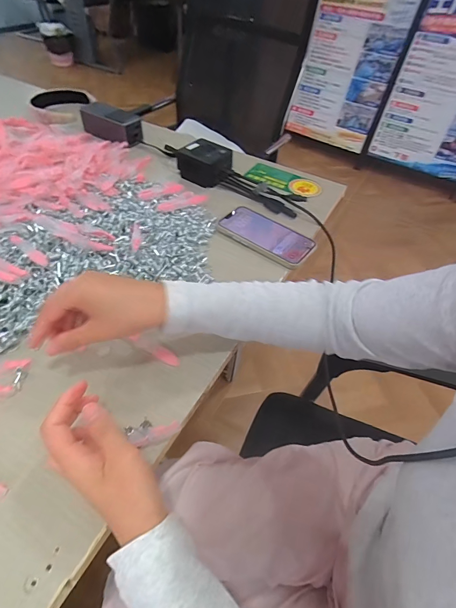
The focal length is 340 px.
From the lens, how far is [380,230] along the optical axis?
1.785 m

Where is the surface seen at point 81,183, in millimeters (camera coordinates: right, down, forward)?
(-239, -196, 558)

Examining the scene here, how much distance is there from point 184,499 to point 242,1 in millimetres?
1218

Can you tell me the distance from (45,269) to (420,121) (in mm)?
2214

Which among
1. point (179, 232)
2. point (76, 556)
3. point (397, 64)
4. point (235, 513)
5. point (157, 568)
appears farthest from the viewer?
point (397, 64)

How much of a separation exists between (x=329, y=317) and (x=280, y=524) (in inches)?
9.01

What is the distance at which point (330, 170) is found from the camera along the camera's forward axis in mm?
2094

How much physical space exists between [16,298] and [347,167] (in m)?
2.120

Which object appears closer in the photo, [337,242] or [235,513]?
[235,513]

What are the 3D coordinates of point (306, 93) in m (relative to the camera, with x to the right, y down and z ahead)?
(0.490, -1.314, 2.137)

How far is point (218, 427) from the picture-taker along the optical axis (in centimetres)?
102.5

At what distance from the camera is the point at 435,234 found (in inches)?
70.27

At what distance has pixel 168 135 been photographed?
72.9cm

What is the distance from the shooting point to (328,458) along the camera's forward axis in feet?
1.475

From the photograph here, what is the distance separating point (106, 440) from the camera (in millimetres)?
249

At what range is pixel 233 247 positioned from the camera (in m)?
0.509

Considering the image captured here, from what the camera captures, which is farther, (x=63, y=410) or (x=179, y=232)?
(x=179, y=232)

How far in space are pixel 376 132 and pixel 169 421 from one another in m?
2.224

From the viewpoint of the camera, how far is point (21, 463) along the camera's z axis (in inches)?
11.58

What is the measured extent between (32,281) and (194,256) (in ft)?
0.670

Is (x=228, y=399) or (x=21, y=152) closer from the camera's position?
(x=21, y=152)

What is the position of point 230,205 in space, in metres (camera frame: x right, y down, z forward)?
(0.005, -0.168, 0.585)

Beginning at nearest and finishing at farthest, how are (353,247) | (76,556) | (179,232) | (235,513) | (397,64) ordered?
1. (76,556)
2. (235,513)
3. (179,232)
4. (353,247)
5. (397,64)
